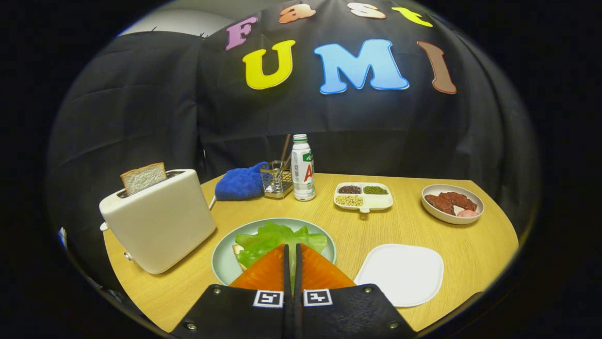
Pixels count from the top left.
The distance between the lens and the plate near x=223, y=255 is 23.4 cm.
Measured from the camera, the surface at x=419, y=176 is 57.7 cm away.
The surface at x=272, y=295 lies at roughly 5.8 cm from the camera.
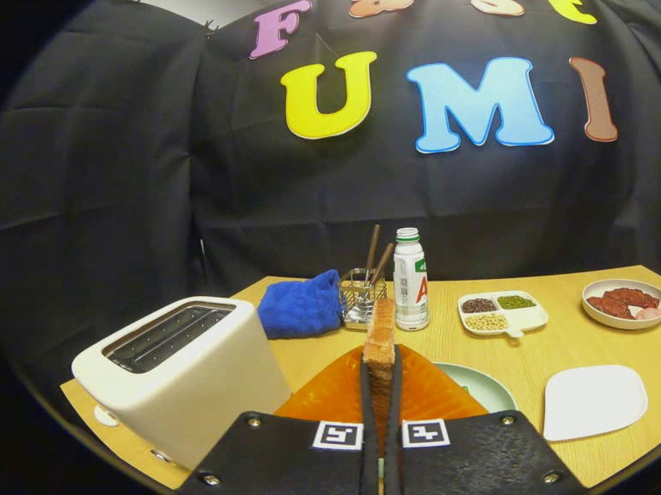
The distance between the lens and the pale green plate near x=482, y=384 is 26.5 cm.
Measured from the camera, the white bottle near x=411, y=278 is 45.4 cm away.
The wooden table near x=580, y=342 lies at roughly 29.1 cm from the camera.
